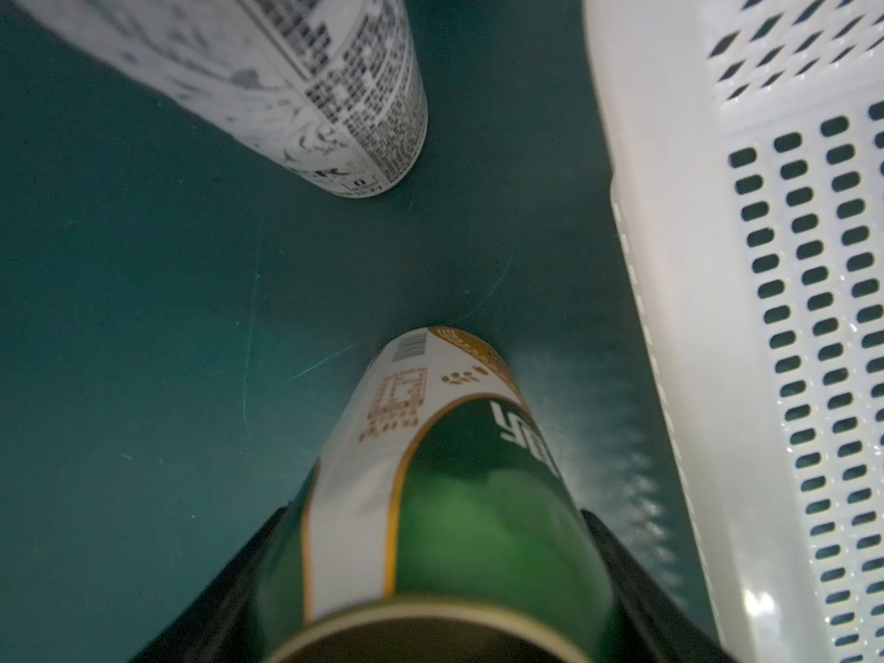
**Question:** Tell me the up/down offset of the basket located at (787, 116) relative to the end effector's line of sight in the wrist image. Tell me briefly.
**Answer:** Target offset 89 mm up.

**Question:** I need the approach-axis distance from the fingertips to the basket. Tell me briefly.
**Answer:** 85 mm from the fingertips.

**Question:** How much lateral travel brings the tool tip in line with the basket? Answer in a sentence.
**Answer:** That's 125 mm to the right.

